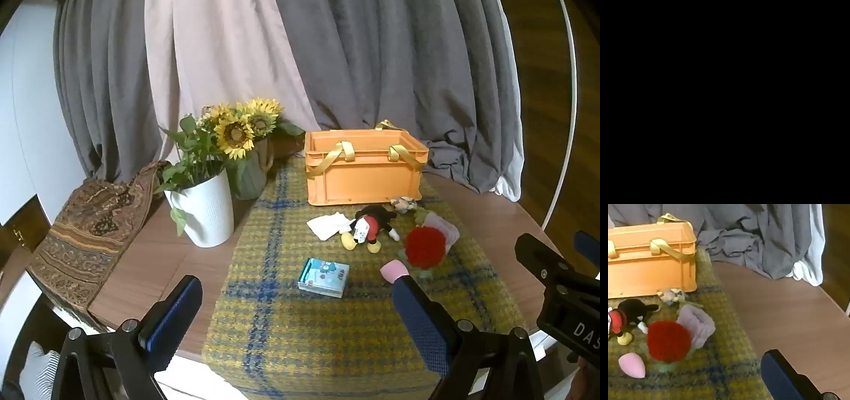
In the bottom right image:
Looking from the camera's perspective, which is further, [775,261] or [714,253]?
[714,253]

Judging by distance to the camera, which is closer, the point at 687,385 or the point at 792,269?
the point at 687,385

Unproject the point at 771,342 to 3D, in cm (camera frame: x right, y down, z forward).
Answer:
(9.0, 8.3, 44.7)

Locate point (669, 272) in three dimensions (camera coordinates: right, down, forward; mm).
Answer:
(-143, -71, 515)

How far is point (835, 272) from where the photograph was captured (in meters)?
0.577

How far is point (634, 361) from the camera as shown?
0.323 metres

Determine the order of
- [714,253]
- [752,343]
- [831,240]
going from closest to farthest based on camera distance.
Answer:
[752,343] → [831,240] → [714,253]

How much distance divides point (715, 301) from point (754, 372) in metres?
0.223

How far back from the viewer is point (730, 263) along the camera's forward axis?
74.3cm

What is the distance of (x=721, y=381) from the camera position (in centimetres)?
35.1

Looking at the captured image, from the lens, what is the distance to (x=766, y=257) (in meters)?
0.681

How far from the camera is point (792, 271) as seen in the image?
67.1 cm

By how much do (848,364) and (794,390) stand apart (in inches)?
16.18

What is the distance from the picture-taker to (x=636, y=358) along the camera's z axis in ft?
1.078

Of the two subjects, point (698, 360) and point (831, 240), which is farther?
point (831, 240)

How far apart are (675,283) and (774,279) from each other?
0.992 feet

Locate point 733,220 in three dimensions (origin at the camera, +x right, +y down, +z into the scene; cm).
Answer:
(2.5, -27.0, 70.7)

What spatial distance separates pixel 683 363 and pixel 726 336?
0.108 meters

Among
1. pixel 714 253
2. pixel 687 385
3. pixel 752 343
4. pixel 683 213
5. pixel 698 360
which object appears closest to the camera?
pixel 687 385

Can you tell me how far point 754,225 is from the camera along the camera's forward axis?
2.292 feet

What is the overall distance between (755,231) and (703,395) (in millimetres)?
561

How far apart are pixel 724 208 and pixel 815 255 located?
0.324m

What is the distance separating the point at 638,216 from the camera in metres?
0.611
